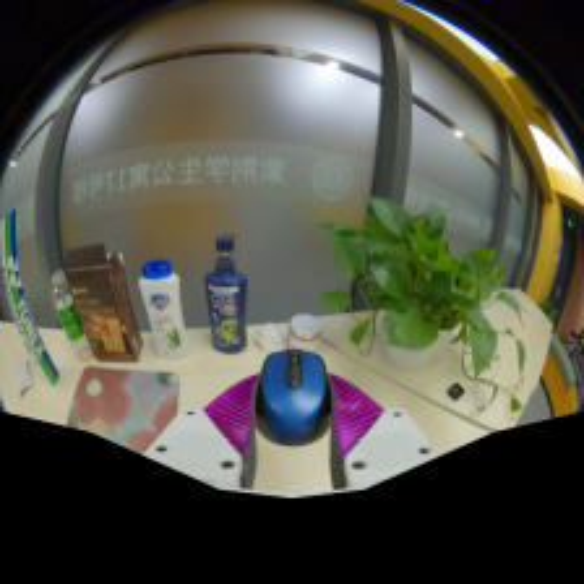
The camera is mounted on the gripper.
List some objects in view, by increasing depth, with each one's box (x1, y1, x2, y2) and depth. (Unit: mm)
- white bottle with blue cap: [138, 261, 193, 360]; 344 mm
- small black square object: [446, 383, 464, 402]; 369 mm
- green potted plant: [318, 198, 524, 412]; 386 mm
- dark blue pump bottle: [206, 235, 248, 352]; 389 mm
- small round container: [287, 313, 323, 352]; 461 mm
- crumpled white tissue: [253, 323, 284, 352]; 484 mm

